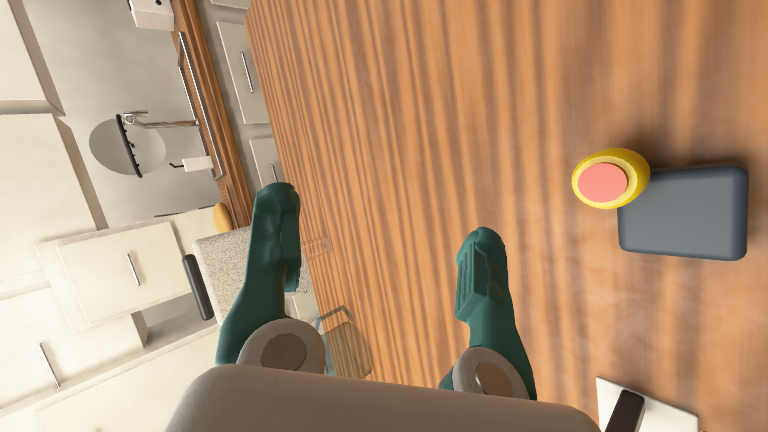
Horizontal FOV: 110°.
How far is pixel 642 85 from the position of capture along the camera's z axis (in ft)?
0.96

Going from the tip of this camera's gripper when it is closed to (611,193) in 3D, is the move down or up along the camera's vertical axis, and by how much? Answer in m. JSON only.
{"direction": "up", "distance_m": 0.026}

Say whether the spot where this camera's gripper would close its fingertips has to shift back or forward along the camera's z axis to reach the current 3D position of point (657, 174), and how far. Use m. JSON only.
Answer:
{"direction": "forward", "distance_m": 0.152}

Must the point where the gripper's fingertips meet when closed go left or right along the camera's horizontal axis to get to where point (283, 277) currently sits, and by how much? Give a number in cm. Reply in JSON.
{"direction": "left", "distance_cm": 3.0}

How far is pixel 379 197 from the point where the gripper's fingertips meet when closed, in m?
0.59

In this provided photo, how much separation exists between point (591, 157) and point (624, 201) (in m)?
0.05

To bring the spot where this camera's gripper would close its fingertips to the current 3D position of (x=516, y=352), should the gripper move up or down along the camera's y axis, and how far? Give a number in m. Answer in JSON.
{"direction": "down", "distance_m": 0.035}

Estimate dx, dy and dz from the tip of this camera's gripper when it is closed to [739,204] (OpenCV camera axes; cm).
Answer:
(31.0, -1.4, 11.6)

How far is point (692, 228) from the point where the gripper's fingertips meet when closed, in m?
0.33

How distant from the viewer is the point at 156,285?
1.78m

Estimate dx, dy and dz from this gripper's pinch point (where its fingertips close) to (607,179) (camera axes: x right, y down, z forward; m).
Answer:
(0.220, -0.040, 0.147)

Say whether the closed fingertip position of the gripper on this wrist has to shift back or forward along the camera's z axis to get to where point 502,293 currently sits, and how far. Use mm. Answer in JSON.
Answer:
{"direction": "back", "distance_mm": 27}

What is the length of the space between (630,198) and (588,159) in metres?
0.05

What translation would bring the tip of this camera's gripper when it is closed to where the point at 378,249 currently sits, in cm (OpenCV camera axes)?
(-1.6, 9.1, 65.6)

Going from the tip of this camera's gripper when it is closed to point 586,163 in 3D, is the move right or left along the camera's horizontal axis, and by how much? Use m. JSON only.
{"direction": "right", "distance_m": 0.212}

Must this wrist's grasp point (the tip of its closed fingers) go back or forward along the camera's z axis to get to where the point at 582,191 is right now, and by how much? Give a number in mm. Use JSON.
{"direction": "forward", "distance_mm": 166}

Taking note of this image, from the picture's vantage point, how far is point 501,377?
68 mm

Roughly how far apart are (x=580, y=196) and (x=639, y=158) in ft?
0.19

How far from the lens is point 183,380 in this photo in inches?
72.21

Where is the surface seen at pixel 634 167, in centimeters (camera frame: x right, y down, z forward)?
(23.7, -4.6, 25.9)
